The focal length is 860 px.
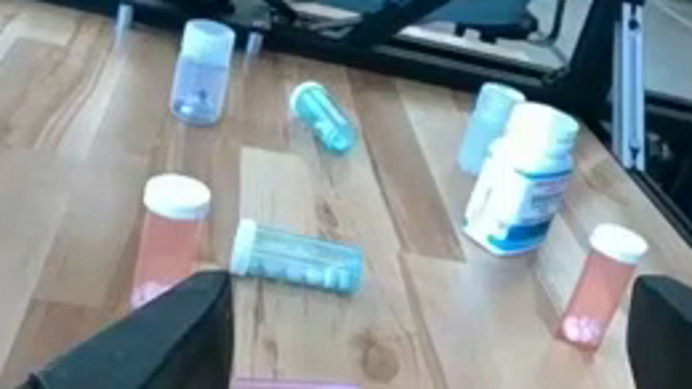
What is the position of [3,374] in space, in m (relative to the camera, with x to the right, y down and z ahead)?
(-0.129, 0.067, 0.329)

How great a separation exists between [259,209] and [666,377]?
0.40 metres

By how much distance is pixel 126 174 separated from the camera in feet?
1.60

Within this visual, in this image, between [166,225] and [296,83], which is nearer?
[166,225]

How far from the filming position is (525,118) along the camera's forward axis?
49.7 centimetres

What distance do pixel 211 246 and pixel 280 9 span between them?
364 millimetres

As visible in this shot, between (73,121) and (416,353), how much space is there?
264mm

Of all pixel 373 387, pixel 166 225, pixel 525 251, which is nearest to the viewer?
pixel 166 225

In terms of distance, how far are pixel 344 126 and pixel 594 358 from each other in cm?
24.3

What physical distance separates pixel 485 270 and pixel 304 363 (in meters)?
0.16

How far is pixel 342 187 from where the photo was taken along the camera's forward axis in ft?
1.78

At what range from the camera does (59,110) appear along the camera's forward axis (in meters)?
0.54

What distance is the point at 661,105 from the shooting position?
839 millimetres

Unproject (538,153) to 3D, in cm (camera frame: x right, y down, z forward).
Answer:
(11.0, -2.4, 48.9)

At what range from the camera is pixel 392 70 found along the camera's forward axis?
30.27 inches

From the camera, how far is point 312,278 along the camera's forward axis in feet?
1.41

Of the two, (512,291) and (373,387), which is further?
(512,291)

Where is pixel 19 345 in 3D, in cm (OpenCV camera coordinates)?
(-12.8, 5.9, 34.5)

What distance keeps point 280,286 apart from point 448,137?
28.3 centimetres

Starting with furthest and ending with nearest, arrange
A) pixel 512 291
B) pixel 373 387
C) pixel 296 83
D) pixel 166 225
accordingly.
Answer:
pixel 296 83 → pixel 512 291 → pixel 373 387 → pixel 166 225

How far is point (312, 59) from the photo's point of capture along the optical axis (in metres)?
0.75

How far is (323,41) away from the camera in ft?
2.45
